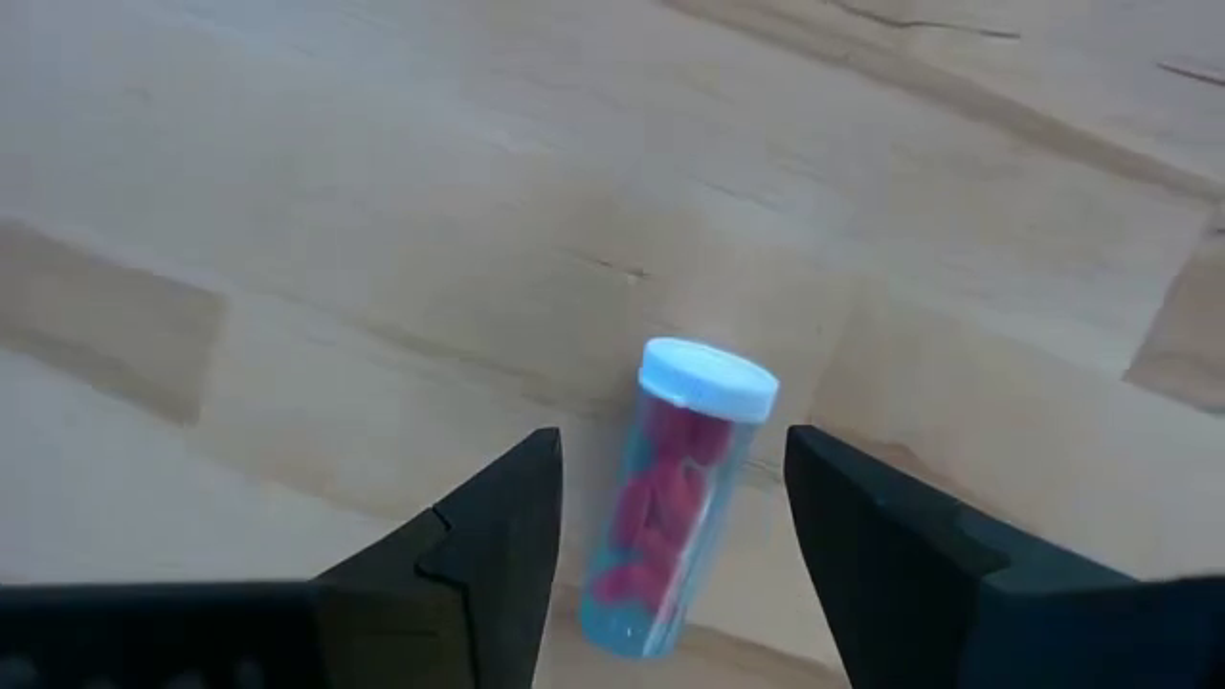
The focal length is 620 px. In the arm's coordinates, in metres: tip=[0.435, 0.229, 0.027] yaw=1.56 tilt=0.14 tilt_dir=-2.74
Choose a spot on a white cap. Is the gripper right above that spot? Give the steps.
White cap: at (709, 381)
Going straight down, the gripper lands at: (683, 431)
Offset right in the image ≈ 0.005 m
Offset up in the image ≈ 0.010 m
Image right, in the arm's axes = (cos(yaw), sin(yaw)) = (cos(1.56), sin(1.56)) = (0.011, 1.000)
Image up, in the arm's axes = (-sin(yaw), cos(yaw)) = (-1.000, 0.011)
Move = offset right · image right + offset up · image up = 0.005 · (0.011, 1.000) + 0.010 · (-1.000, 0.011) = (-0.010, 0.005) m
Goal = tip + move = (0.435, 0.229) + (-0.010, 0.005) = (0.425, 0.234) m
Length of the move = √((-0.010)² + 0.005²) = 0.011 m
Lined up (within 0.02 m)? 0.011 < 0.02, so yes
